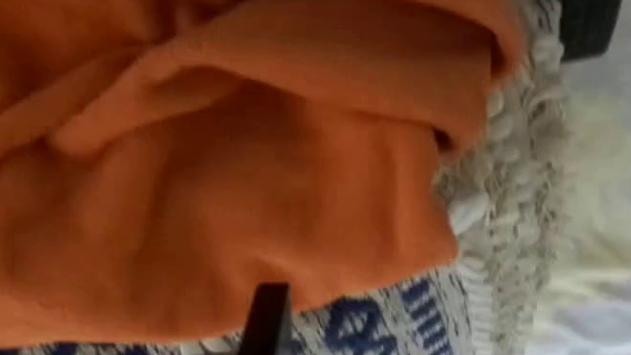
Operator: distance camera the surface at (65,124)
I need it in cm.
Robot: 27.7 centimeters or so.
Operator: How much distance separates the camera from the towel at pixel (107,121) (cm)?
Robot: The depth is 27.2 centimeters.
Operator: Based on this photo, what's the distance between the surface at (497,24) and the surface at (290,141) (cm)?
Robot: About 9.7 centimeters apart.
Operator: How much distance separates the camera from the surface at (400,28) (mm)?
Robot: Its depth is about 283 millimeters.
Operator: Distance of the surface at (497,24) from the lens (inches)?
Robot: Close to 11.4 inches.
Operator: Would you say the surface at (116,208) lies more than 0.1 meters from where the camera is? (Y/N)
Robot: Y
